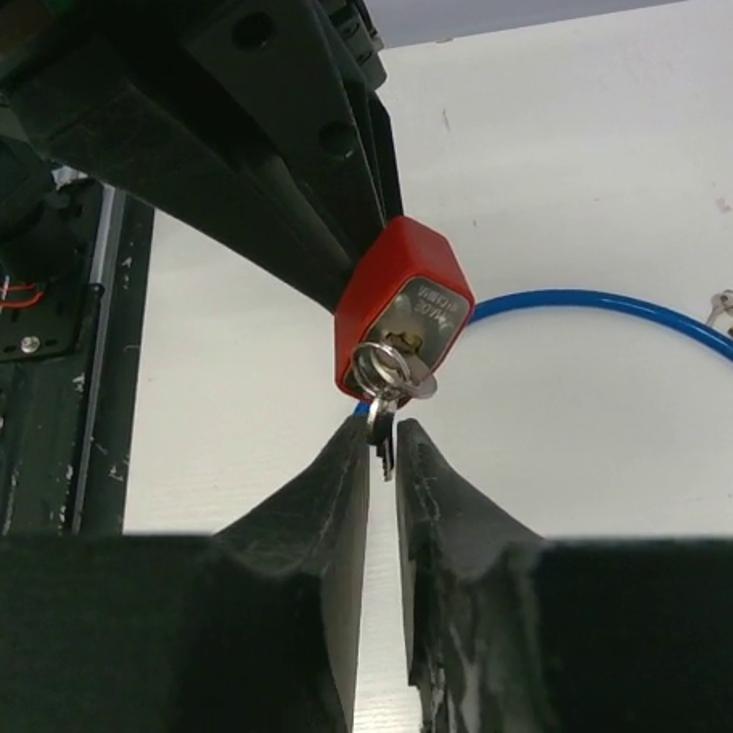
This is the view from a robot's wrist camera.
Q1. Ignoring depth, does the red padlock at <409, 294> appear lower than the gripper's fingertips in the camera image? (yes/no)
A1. no

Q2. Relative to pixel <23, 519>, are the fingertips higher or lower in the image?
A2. higher

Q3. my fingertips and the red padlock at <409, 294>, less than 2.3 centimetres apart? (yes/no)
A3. no

